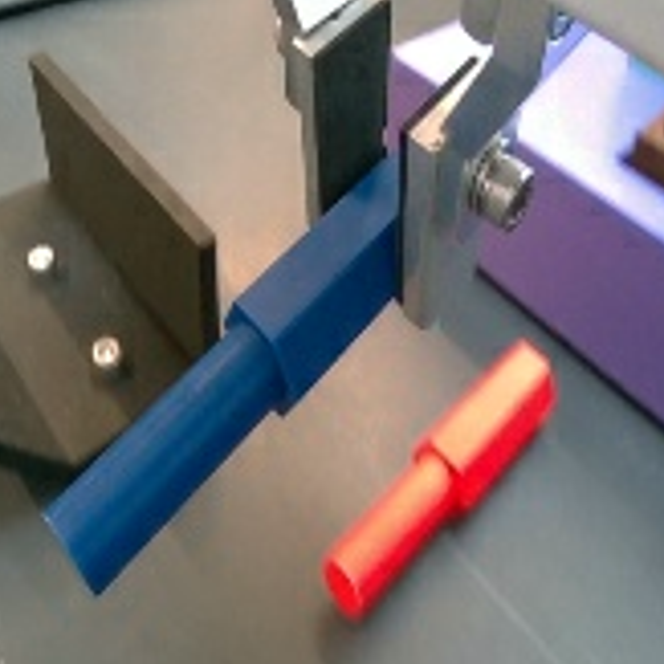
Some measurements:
Q1. the spot at pixel (637, 262) or the spot at pixel (148, 91) nearer to camera
A1. the spot at pixel (637, 262)

Q2. Which of the spot at pixel (128, 193) and the spot at pixel (409, 653) is at the greater distance from the camera?
A2. the spot at pixel (128, 193)

Q3. The spot at pixel (14, 323): more than 100 mm from the lens or not? Reply YES or NO.
A3. YES

